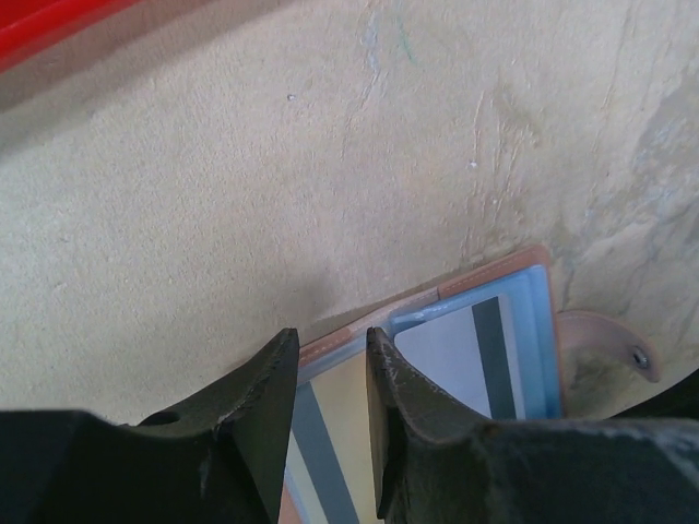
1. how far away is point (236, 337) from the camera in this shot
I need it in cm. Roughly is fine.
About 16 cm
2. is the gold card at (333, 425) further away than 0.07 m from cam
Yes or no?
Yes
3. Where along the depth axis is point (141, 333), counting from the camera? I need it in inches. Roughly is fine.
About 6 in
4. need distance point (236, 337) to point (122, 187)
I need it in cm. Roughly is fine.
About 7 cm
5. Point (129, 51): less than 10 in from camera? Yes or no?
Yes
